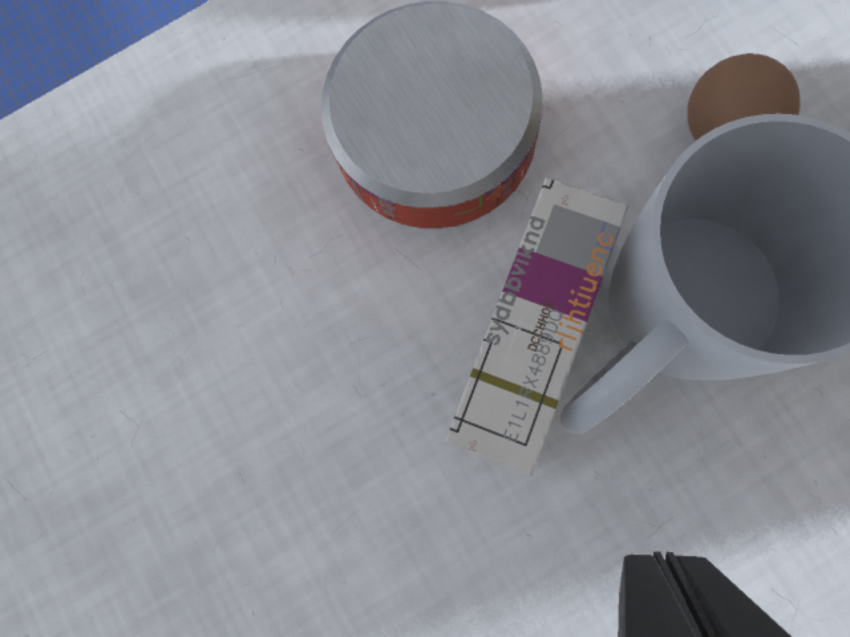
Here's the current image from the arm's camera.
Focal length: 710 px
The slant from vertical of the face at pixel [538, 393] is 90 degrees.
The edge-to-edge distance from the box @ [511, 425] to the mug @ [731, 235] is 0.4 centimeters.
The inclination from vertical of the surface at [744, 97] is 67 degrees.
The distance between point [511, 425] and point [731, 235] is 13.0 centimeters.
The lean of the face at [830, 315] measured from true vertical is 1 degree.
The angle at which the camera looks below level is 79 degrees.
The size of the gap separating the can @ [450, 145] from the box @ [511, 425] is 1.7 centimeters.
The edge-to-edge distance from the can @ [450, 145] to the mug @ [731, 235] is 4.7 centimeters.
